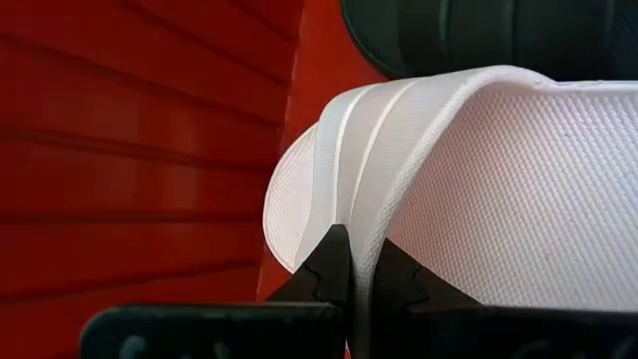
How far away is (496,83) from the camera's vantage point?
9.3 cm

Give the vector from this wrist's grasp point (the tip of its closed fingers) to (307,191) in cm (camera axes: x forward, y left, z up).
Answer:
(5.7, 1.8, 1.4)

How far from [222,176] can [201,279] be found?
0.217 feet

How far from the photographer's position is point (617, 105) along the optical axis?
96 millimetres

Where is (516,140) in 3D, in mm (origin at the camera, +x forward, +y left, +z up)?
(109, -66, 15)

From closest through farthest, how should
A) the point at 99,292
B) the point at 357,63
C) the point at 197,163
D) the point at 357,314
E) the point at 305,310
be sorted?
the point at 305,310, the point at 357,314, the point at 99,292, the point at 197,163, the point at 357,63

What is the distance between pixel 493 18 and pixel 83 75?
0.166 m

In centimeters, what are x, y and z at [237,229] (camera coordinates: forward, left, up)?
(21.8, 5.7, -3.2)

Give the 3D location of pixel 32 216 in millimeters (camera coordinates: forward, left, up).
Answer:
(131, 119, -14)

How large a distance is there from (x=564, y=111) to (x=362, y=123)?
0.064 meters

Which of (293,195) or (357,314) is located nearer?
(357,314)

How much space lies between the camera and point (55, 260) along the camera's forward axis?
139 millimetres

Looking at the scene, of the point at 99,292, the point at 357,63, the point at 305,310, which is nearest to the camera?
the point at 305,310

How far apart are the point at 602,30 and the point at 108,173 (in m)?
0.200

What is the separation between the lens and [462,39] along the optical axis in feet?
0.418

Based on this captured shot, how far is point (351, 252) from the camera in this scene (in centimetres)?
8.3

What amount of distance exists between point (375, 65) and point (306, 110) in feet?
0.214

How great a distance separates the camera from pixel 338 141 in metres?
0.124

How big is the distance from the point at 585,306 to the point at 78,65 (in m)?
0.216

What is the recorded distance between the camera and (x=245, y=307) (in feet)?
0.114

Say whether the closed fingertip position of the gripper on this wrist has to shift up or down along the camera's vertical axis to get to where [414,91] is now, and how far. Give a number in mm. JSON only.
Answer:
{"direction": "up", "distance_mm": 47}

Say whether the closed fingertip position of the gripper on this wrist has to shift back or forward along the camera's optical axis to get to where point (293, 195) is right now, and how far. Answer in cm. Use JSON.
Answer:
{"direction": "forward", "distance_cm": 6.2}

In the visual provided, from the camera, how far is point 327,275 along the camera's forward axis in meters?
0.067

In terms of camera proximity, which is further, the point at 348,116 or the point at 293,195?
the point at 293,195

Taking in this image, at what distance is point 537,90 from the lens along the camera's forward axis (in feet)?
0.326

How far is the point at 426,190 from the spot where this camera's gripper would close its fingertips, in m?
0.038

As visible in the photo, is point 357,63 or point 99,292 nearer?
point 99,292
